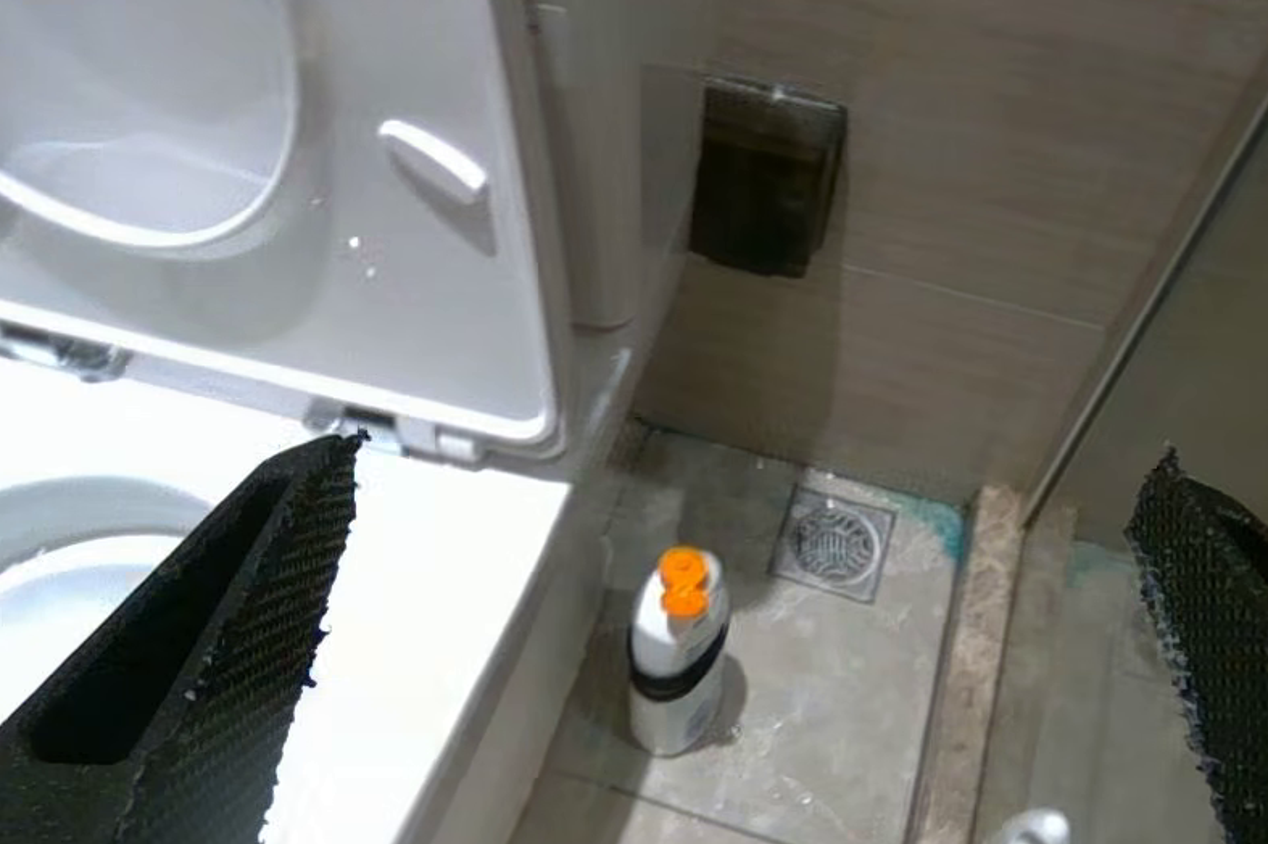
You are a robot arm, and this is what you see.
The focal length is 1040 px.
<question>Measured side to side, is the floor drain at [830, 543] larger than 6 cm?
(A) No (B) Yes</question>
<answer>B</answer>
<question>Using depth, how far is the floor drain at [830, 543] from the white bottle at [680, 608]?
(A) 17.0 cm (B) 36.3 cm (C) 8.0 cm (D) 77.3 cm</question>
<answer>B</answer>
